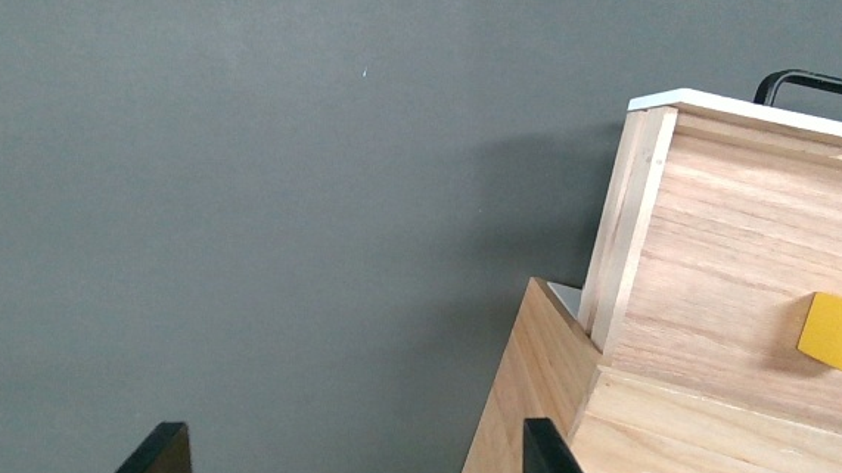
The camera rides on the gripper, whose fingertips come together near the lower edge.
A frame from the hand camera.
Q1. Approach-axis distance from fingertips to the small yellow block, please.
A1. 9.7 inches along the approach axis.

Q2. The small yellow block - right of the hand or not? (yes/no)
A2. Yes.

